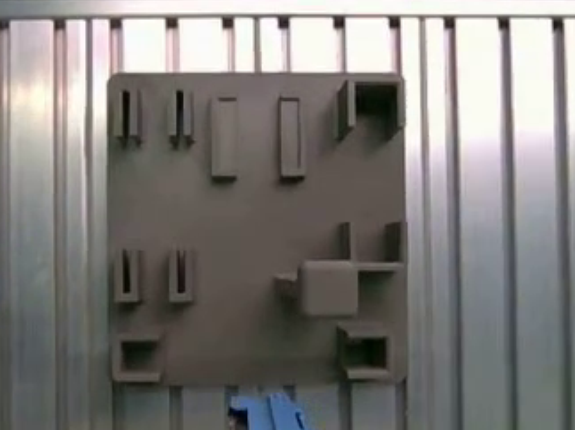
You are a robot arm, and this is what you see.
the depth at point [559, 356] in inches? Number only. -> 20.2
Say the depth of point [129, 45]. In inches, please. Number only. -> 19.6
Under 11 inches from the camera, point [22, 262]? Answer yes or no. -> no
Is point [376, 318] more than 10 inches from where the picture was taken? Answer yes or no. -> yes
Does point [228, 393] fall at a range of less than 30 inches from the camera? Answer yes or no. -> yes
what depth is point [105, 182] at
In inches, please. Number only. -> 19.2
